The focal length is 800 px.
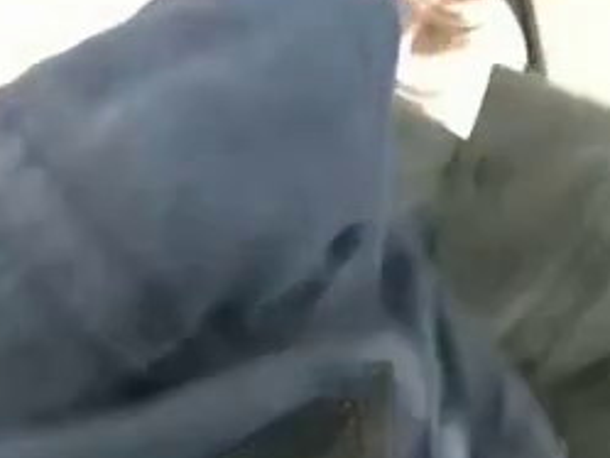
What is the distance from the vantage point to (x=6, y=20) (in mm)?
424

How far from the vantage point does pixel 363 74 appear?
0.441 feet

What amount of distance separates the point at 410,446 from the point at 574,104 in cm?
10.9

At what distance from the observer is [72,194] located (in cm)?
11.9

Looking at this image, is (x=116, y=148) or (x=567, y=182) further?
(x=567, y=182)

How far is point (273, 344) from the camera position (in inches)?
5.22

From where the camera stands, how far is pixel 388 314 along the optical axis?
14.5 cm

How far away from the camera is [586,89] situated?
62.21 inches

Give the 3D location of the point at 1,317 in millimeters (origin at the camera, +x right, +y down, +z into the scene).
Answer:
(-39, 12, 118)

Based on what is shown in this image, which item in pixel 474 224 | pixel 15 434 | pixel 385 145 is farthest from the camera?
pixel 474 224

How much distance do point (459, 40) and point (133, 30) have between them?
0.297 m

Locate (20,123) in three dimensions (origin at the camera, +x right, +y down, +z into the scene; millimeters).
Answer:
(-40, -15, 127)

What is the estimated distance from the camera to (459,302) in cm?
17.7

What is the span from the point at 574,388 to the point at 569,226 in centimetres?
3.8

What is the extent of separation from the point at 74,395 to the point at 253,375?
0.081ft

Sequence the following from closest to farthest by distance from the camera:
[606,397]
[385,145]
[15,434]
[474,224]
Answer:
[15,434], [385,145], [606,397], [474,224]

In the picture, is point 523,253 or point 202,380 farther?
point 523,253

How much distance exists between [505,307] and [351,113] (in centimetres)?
7.0

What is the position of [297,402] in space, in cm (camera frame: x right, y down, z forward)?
(-0.1, 2.7, 12.6)

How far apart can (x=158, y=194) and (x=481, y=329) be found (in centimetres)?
8.4

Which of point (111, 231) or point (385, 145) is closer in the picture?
point (111, 231)

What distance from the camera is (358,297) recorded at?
140 millimetres

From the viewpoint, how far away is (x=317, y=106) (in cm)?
13.0
